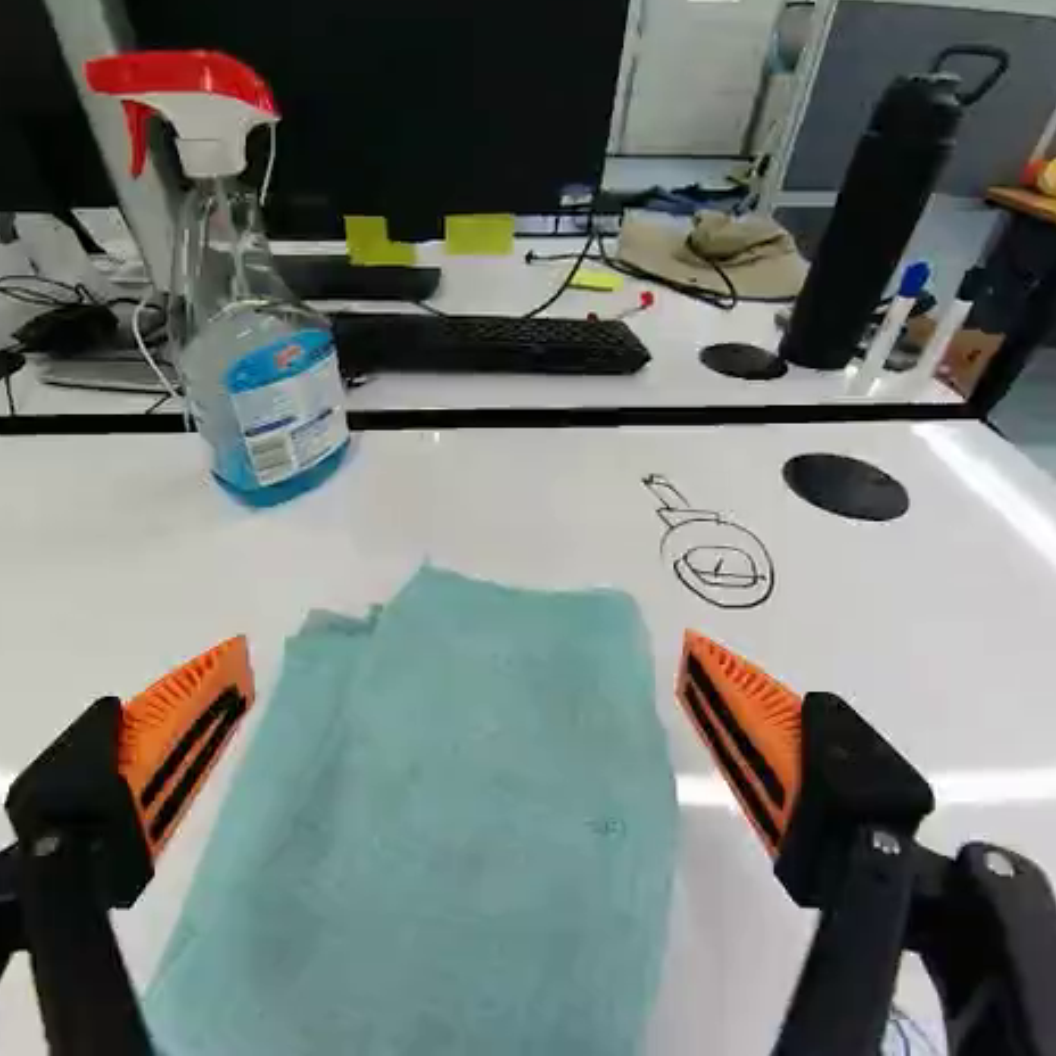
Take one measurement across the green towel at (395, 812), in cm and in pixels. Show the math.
Physical span: about 20.2 cm
Edge pixels: (221, 812), (674, 812)
Apparent span = 674 - 221 = 453 px
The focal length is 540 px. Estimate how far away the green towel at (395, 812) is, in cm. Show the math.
Depth = focal length * physical span / apparent span = 540 * 20.2 / 453 = 24.1 cm
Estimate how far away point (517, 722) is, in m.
0.277
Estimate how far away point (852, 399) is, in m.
0.537
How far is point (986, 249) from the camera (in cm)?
172.9
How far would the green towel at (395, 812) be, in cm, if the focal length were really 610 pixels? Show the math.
Depth = focal length * physical span / apparent span = 610 * 20.2 / 453 = 27.2 cm
